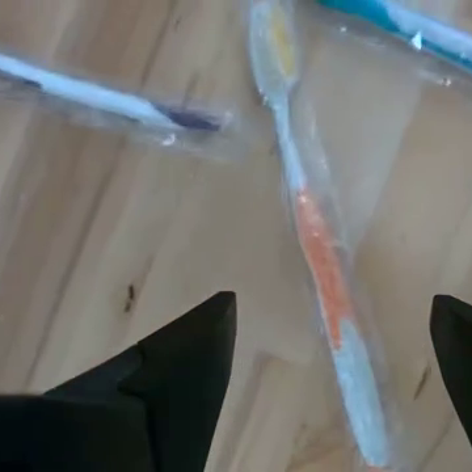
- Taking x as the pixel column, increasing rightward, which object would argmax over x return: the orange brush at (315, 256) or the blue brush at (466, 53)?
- The blue brush
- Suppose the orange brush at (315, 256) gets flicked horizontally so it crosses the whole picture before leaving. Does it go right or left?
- Left
